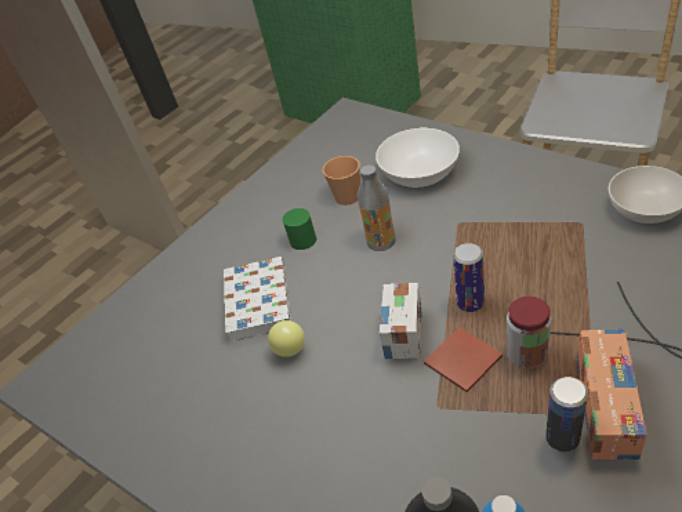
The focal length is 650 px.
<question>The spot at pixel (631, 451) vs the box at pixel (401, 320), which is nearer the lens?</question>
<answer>the spot at pixel (631, 451)</answer>
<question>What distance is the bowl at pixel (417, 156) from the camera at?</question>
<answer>1.58 m</answer>
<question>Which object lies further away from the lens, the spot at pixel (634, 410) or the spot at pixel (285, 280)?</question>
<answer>the spot at pixel (285, 280)</answer>
